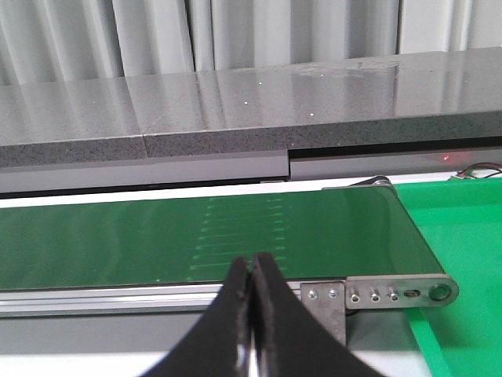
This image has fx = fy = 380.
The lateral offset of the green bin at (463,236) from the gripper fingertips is 23.7 centimetres to the right.
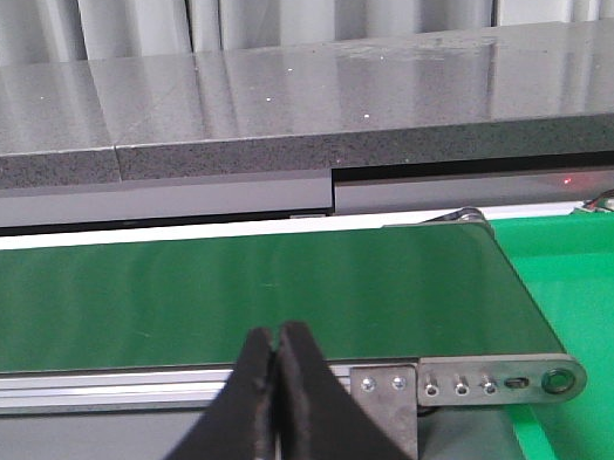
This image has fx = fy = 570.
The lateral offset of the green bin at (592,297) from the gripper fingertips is 23.7 centimetres to the right.
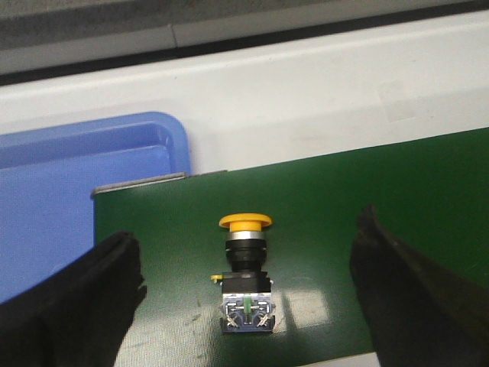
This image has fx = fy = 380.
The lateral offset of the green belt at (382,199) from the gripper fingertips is 10.7 centimetres to the right.
